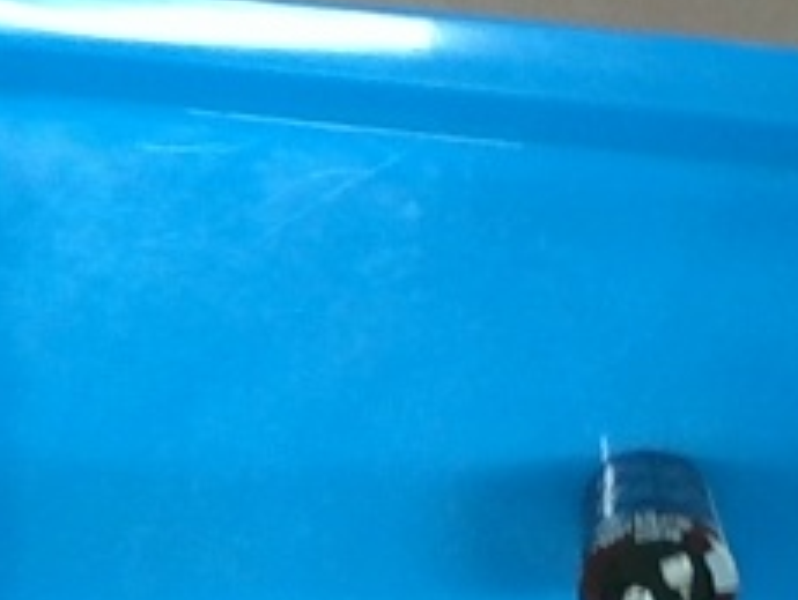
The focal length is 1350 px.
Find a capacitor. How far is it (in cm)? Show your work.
Position in the image: (654, 553)
Opposite edges: (584, 554), (733, 554)
Apparent span = 733 - 584 = 149 px
Physical span ~ 2.8 cm
Depth = focal length * physical span / apparent span = 1350 * 2.8 / 149 = 25.4 cm
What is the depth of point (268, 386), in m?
0.294
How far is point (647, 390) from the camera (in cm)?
29.5
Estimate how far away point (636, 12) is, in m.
0.282
